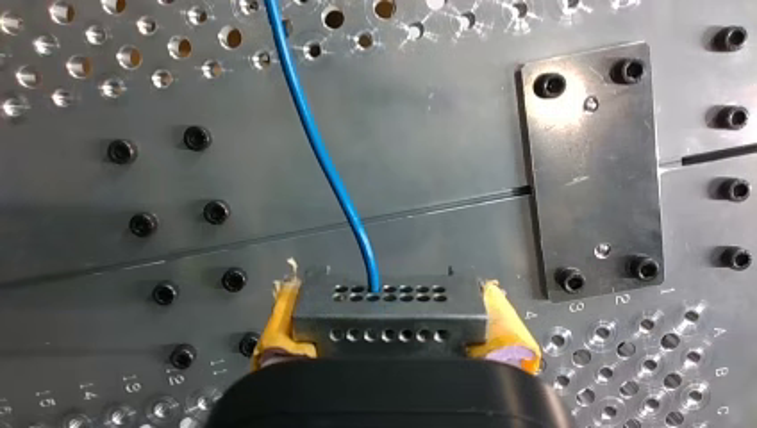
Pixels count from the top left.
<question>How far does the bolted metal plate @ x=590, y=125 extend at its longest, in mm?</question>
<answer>99 millimetres.</answer>
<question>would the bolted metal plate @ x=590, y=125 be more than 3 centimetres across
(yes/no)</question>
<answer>Yes.</answer>
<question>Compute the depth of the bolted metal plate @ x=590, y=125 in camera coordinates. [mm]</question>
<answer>214 millimetres.</answer>
